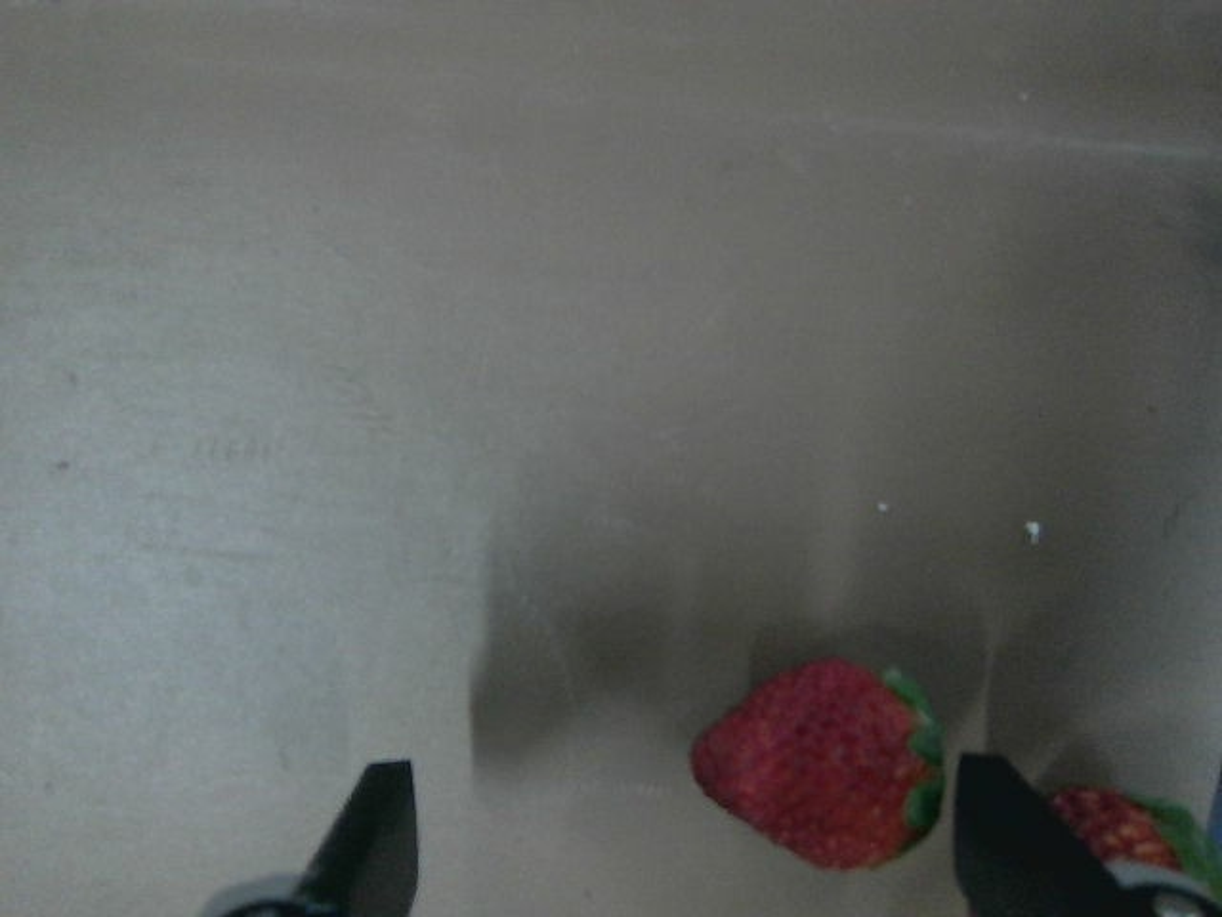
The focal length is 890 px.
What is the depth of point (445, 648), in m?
0.158
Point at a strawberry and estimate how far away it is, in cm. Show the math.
Pixel: (825, 759)
Edge pixels: (759, 829), (921, 693)
Span in the image = √((921 - 759)² + (829 - 693)²) = 212 px
Real span ≈ 3.5 cm
Distance = focal length · real span / span in the image = 890 · 3.5 / 212 = 14.7 cm
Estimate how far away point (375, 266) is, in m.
0.147
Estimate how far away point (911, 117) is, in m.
0.143
